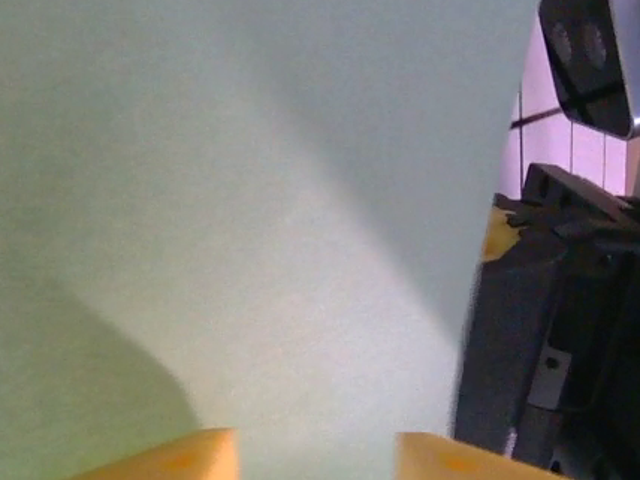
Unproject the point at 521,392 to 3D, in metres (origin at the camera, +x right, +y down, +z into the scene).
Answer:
(0.044, 0.034, 0.131)

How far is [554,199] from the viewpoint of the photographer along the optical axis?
168 mm

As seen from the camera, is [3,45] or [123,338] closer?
[3,45]

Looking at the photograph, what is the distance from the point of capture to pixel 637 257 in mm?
128

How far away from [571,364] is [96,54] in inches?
4.81

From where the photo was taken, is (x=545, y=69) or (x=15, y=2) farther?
(x=545, y=69)

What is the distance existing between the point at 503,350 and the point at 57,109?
0.333 feet

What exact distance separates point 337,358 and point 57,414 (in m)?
0.06

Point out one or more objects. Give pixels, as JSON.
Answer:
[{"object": "paper", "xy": [205, 181]}]

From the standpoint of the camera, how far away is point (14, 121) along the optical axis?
100 millimetres

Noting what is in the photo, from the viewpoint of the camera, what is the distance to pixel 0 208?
0.324ft

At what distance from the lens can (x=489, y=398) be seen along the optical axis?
0.433 ft

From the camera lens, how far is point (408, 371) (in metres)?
0.13

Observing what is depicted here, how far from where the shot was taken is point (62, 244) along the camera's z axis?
0.11m

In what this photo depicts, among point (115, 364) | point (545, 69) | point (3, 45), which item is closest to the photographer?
point (3, 45)

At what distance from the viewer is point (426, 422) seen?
135 mm

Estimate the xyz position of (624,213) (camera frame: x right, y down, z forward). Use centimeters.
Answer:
(7.9, -0.7, 15.5)

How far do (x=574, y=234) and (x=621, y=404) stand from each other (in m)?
0.04
